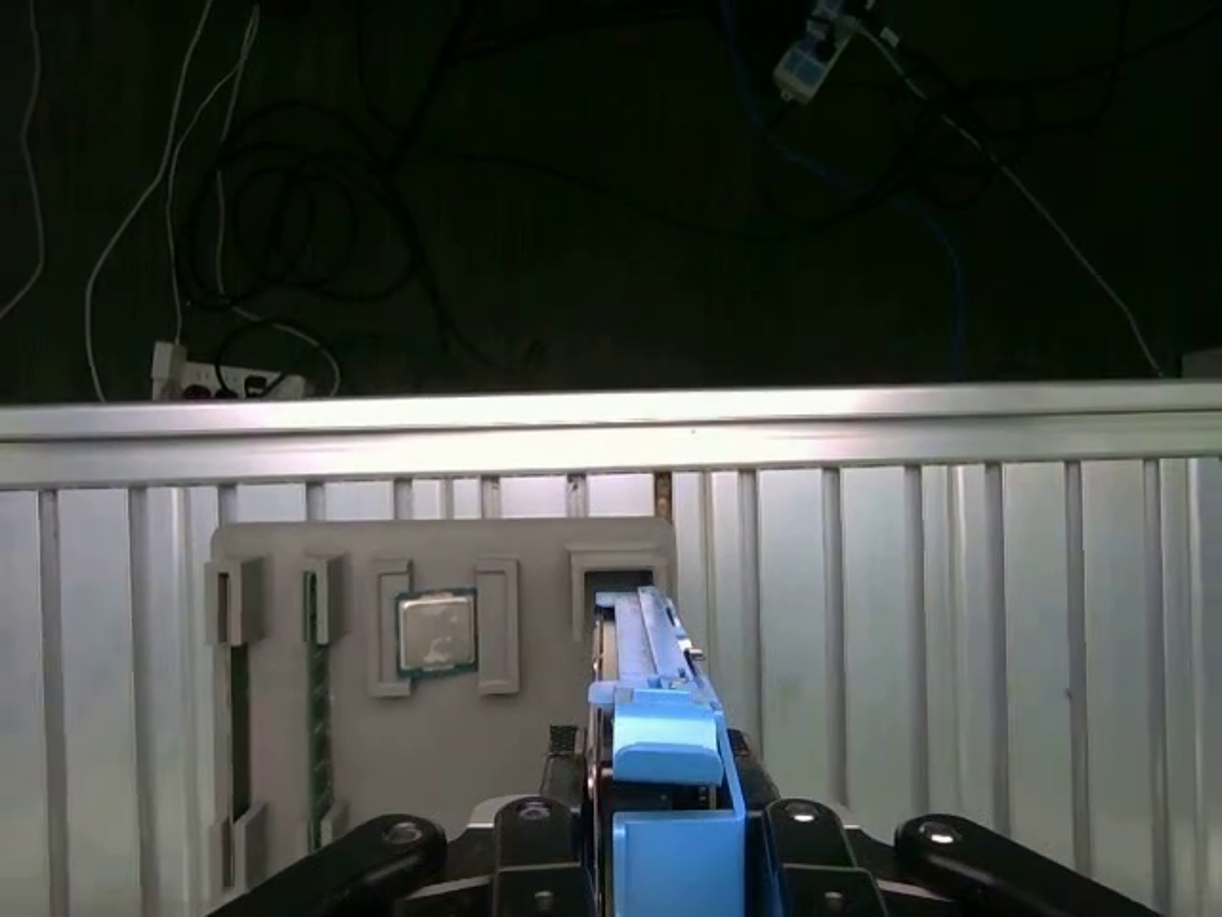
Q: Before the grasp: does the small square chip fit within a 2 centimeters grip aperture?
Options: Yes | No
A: No
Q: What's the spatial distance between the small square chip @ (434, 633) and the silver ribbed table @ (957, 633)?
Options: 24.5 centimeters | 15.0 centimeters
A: 24.5 centimeters
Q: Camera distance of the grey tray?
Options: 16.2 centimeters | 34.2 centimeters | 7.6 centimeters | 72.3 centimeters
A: 34.2 centimeters
